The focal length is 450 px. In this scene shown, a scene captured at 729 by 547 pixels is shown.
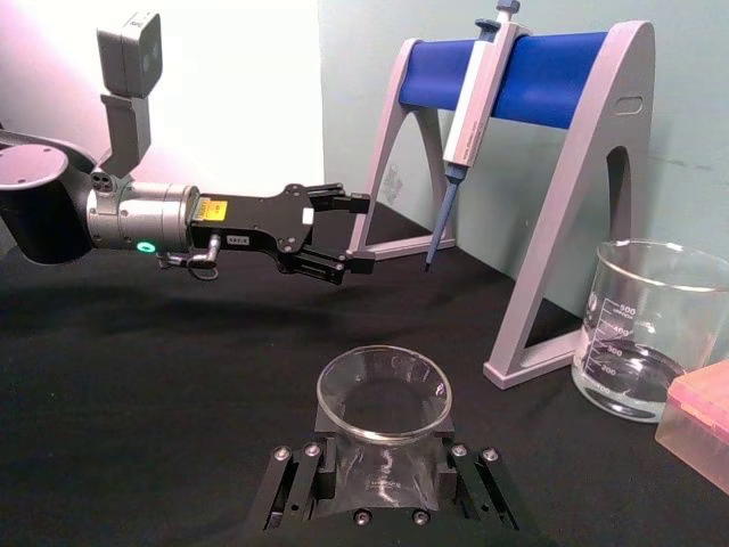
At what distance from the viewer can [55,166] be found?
0.33 m

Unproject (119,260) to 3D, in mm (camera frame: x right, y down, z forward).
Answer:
(-325, -18, 598)

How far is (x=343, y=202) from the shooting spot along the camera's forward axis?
1.332 feet

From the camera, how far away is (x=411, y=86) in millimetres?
506

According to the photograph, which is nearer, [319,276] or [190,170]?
[319,276]

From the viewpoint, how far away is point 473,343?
42.9 centimetres

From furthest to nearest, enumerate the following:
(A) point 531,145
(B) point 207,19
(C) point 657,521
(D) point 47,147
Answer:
(B) point 207,19, (A) point 531,145, (D) point 47,147, (C) point 657,521

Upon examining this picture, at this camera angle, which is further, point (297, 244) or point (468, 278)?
point (468, 278)

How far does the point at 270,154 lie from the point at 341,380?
98.2cm

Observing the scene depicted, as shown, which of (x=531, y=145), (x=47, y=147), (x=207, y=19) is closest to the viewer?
(x=47, y=147)

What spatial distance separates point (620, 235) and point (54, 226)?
0.45 meters

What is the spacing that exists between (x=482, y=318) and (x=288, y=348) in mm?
204

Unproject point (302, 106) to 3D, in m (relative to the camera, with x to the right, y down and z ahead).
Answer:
(-0.138, -0.390, 1.043)

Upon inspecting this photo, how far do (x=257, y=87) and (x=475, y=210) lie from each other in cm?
63.5

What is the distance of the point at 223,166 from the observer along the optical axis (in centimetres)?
104.0

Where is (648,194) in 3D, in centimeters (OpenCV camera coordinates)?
(25.1, -7.0, 38.9)

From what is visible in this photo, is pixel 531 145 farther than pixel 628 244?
Yes

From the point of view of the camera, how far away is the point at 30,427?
12.67 inches

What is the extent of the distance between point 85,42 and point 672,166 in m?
0.99

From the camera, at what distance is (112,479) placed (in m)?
0.28

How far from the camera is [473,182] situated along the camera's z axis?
605 mm

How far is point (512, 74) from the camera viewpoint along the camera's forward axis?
37.7 cm

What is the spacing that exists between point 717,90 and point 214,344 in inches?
18.07
